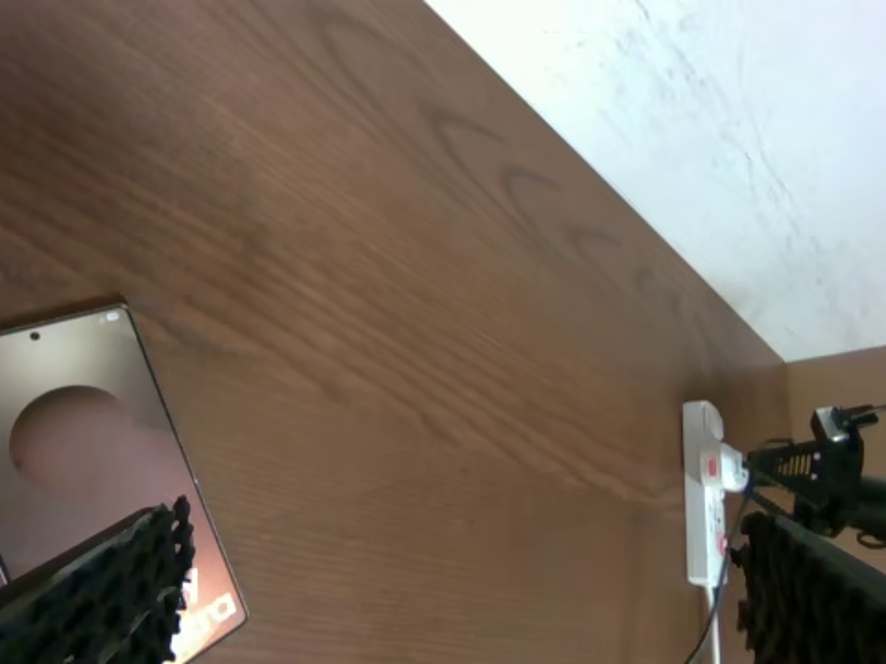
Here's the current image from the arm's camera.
(1) Along the approach direction, how far must the gripper still advance to reach the phone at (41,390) (m)? A rough figure will do. Leave out the unit.
Solution: 0.14
(2) For alignment with the phone, is a left correction of the hand required?
Solution: yep
